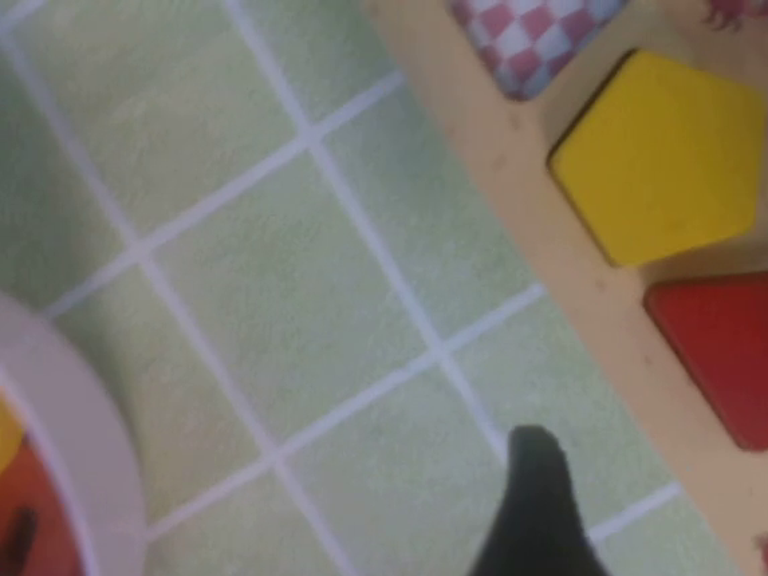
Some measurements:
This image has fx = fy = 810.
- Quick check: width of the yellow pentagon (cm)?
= 3.6
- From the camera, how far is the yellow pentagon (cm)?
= 14.3
